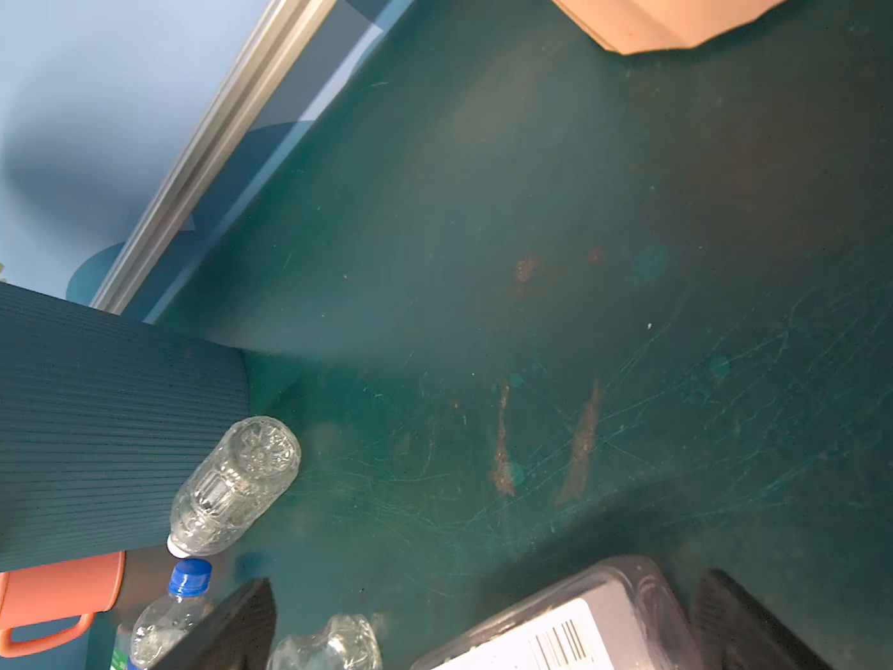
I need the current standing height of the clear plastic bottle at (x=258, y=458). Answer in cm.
6.1 centimetres

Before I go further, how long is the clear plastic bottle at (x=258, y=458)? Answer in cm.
14.1 centimetres

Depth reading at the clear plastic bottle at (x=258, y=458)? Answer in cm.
32.6 centimetres

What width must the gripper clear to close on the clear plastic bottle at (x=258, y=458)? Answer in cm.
5.8 centimetres

